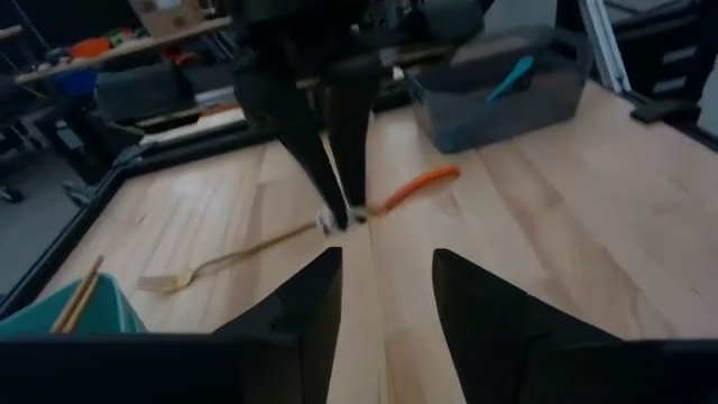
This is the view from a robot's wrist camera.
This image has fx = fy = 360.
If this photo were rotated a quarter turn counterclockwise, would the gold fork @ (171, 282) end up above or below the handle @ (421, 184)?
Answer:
Below
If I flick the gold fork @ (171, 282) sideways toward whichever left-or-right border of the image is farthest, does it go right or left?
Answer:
Right
